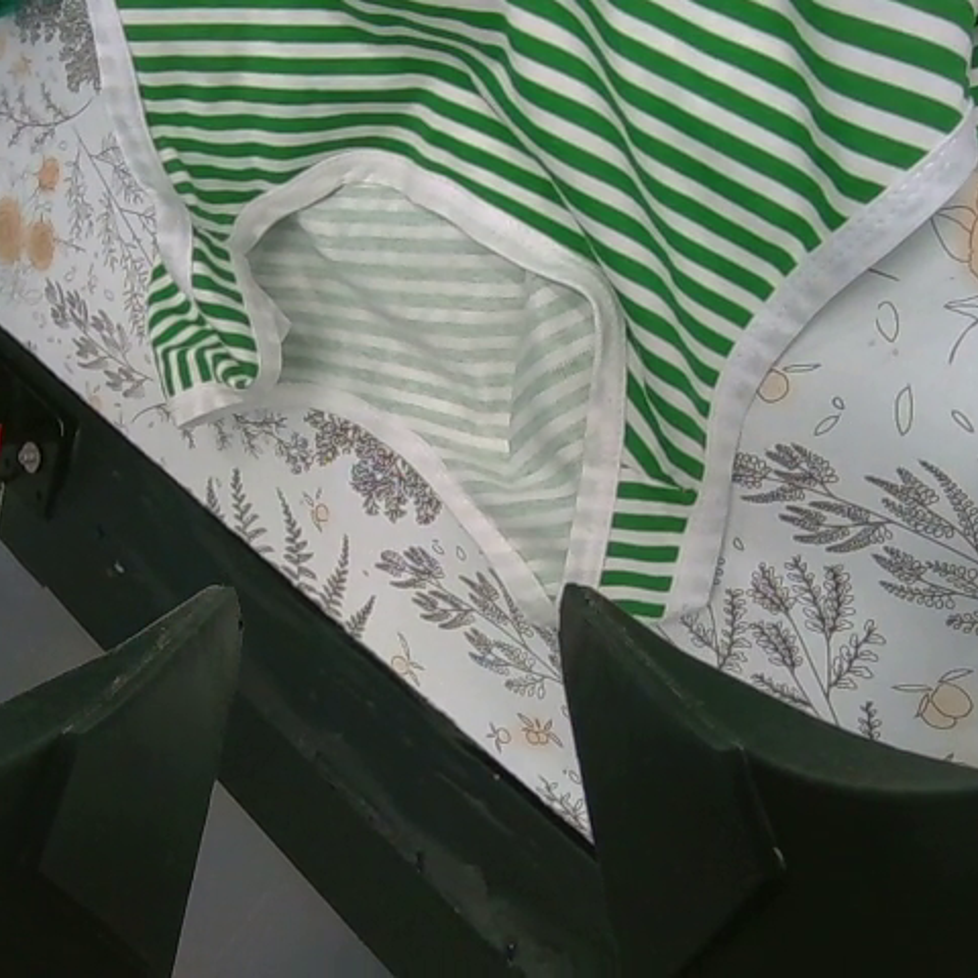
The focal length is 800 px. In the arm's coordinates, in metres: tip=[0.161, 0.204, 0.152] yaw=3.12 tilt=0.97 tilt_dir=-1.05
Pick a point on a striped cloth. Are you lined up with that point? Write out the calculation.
Striped cloth: pixel (524, 235)
Where the gripper would land, going straight down: (638, 533)
Offset right in the image ≈ -0.034 m
Offset up in the image ≈ 0.091 m
Image right, in the arm's axes = (cos(yaw), sin(yaw)) = (cos(3.12), sin(3.12)) = (-1.000, 0.022)
Image up, in the arm's axes = (-sin(yaw), cos(yaw)) = (-0.022, -1.000)
Move = offset right × image right + offset up × image up = -0.034 × (-1.000, 0.022) + 0.091 × (-0.022, -1.000) = (0.032, -0.092) m
Goal = tip + move = (0.161, 0.204) + (0.032, -0.092) = (0.193, 0.112) m
Length of the move = √(0.032² + (-0.092)²) = 0.097 m
Lined up (within 0.02 m)? 0.097 ≥ 0.02, so no
